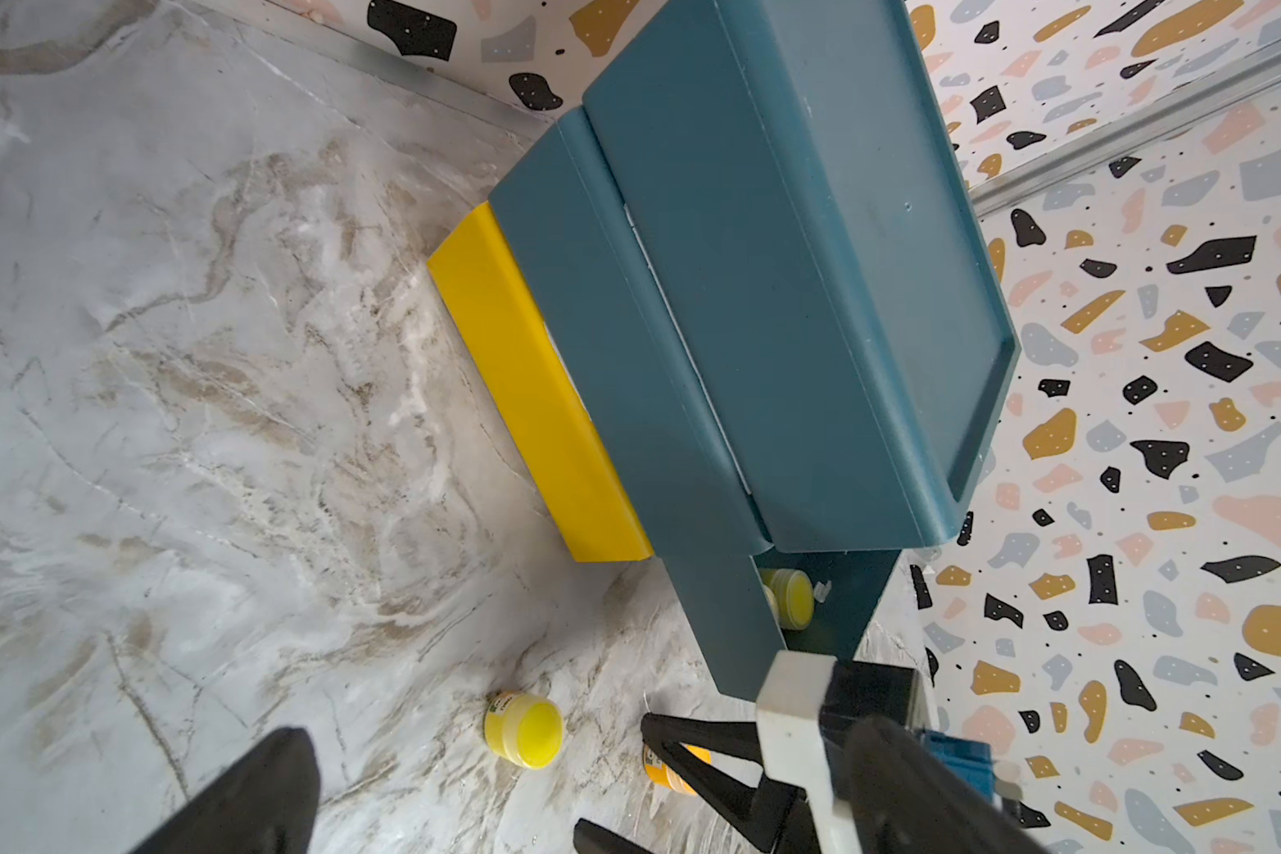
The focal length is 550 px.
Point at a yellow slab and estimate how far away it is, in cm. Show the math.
Pixel: (472, 265)
Endpoints: (455, 230), (613, 560)
Apparent size = sqrt((613 - 455)^2 + (560 - 230)^2) = 366 px
True size: about 19.8 cm
Depth = focal length * true size / apparent size = 550 * 19.8 / 366 = 29.8 cm
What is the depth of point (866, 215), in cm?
20.3
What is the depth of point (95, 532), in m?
0.23
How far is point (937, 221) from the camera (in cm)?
26.1
